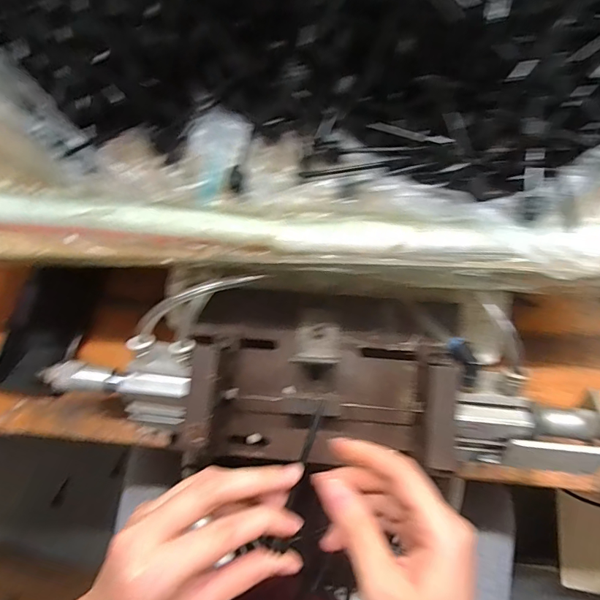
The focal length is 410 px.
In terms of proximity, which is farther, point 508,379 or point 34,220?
point 34,220

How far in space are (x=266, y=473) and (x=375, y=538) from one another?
0.224 feet

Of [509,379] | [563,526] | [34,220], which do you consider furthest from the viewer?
[563,526]

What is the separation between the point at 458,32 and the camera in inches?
11.72

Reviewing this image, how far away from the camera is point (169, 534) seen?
207 millimetres

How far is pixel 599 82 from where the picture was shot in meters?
0.296

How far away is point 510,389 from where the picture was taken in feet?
0.967

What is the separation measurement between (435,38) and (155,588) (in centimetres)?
37.9

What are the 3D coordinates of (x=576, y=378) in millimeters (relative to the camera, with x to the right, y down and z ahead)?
(267, 76, 384)

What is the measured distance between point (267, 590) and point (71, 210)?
379 mm

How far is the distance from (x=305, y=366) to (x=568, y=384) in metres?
0.256

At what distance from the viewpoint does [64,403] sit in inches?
16.18

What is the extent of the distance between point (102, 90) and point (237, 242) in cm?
17.2

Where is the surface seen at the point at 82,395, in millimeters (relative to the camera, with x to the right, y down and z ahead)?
(-211, 94, 411)

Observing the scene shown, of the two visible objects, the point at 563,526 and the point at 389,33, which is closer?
the point at 389,33

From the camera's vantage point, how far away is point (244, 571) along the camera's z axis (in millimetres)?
224

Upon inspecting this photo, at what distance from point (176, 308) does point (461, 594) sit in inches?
9.82

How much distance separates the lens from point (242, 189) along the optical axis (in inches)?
12.89

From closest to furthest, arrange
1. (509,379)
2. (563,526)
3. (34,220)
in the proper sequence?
(509,379) → (34,220) → (563,526)

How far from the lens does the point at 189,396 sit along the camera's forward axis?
0.300m

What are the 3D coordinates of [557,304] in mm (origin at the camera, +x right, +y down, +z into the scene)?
(267, 5, 416)

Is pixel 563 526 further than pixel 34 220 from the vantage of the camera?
Yes

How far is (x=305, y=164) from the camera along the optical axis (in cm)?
33.7
